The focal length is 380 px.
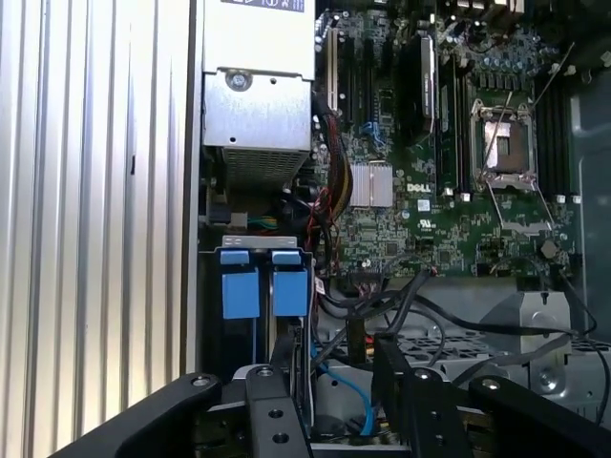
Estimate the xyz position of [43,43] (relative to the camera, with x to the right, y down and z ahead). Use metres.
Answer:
(-0.250, -0.182, 0.357)

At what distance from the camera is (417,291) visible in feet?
1.29

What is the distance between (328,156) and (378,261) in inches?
4.55

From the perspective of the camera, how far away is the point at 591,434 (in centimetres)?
7.8

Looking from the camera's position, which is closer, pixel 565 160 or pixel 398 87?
pixel 398 87

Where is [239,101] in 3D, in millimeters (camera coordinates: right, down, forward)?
(-38, -77, 220)

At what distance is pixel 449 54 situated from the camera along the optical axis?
39.5 centimetres

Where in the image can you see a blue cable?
(368, 410)

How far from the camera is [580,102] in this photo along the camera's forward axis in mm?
425

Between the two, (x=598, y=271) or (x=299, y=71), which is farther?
(x=598, y=271)

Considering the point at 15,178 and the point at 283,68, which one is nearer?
the point at 283,68

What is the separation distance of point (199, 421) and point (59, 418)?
337mm

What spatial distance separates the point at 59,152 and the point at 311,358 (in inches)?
11.91

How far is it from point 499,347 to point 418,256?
11.1cm

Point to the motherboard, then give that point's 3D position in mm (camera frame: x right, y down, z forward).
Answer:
(430,191), at (131, -45, 394)

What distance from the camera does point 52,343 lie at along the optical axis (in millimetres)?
344

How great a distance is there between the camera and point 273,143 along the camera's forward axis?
0.22 meters

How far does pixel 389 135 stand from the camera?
0.39m

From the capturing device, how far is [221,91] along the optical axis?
8.59 inches
